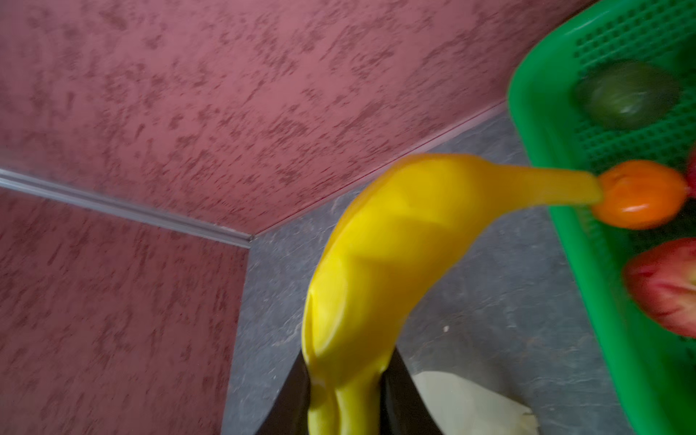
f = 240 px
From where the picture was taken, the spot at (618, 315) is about 177 millimetres away.
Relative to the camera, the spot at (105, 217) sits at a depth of 655 millimetres.
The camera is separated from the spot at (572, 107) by 298 millimetres.
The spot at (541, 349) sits 266 millimetres from the camera.
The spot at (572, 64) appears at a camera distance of 270 millimetres.
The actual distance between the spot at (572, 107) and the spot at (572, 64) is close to 51 millimetres.
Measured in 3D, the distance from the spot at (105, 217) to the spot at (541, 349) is 951 millimetres.
